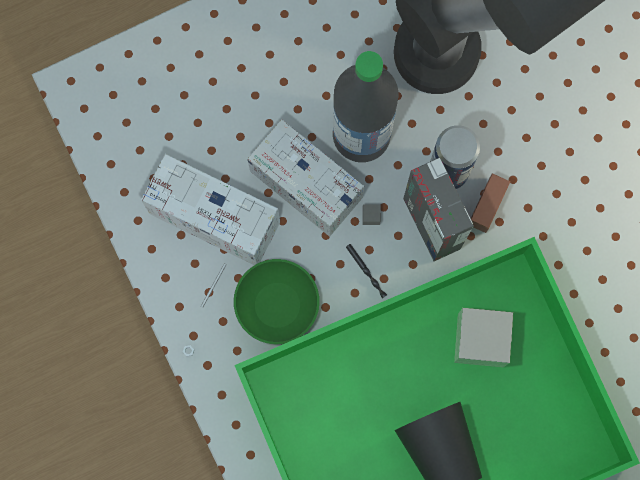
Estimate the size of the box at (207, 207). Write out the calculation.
Actual size ~ 16.8 cm
Endpoints: (151, 180), (271, 239)
Size in the image = sqrt((271 - 151)**2 + (239 - 180)**2) = 134 px
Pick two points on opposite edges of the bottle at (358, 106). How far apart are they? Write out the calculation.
Actual size ~ 7.3 cm
Endpoints: (333, 106), (396, 106)
Size in the image = 396 - 333 = 63 px
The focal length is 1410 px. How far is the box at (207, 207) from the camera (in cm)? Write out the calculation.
Depth = focal length * actual size / size in the image = 1410 * 16.8 / 134 = 176.8 cm
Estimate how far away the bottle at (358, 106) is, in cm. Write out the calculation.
Depth = focal length * actual size / size in the image = 1410 * 7.3 / 63 = 163.4 cm
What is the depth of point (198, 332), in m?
1.783
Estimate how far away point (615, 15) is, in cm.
185.7
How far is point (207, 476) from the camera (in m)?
2.476
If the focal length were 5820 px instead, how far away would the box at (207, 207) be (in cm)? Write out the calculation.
Depth = focal length * actual size / size in the image = 5820 * 16.8 / 134 = 729.7 cm
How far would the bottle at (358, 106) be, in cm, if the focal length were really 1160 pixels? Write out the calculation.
Depth = focal length * actual size / size in the image = 1160 * 7.3 / 63 = 134.4 cm
